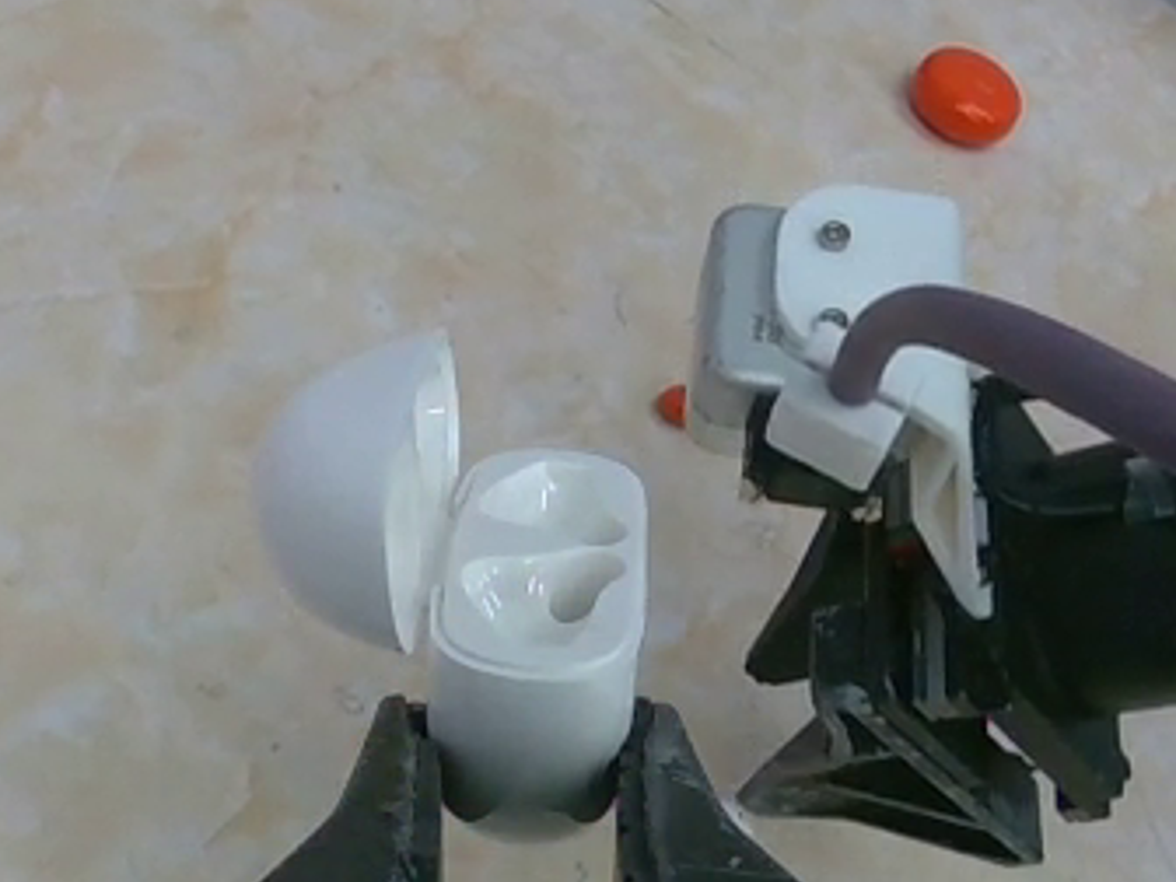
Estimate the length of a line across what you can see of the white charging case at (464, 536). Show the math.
Physical size ≈ 4.5 cm
Edges: (337, 367), (621, 745)
Size in the image = √((621 - 337)² + (745 - 367)²) = 473 px
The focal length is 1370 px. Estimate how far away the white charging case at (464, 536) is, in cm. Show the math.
Distance from the camera = focal length · physical size / size in the image = 1370 · 4.5 / 473 = 13.0 cm
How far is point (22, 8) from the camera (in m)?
0.48
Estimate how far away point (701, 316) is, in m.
0.24
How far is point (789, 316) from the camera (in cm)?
23.2
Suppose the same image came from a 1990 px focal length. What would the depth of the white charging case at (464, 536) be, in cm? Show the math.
Distance from the camera = focal length · physical size / size in the image = 1990 · 4.5 / 473 = 18.9 cm
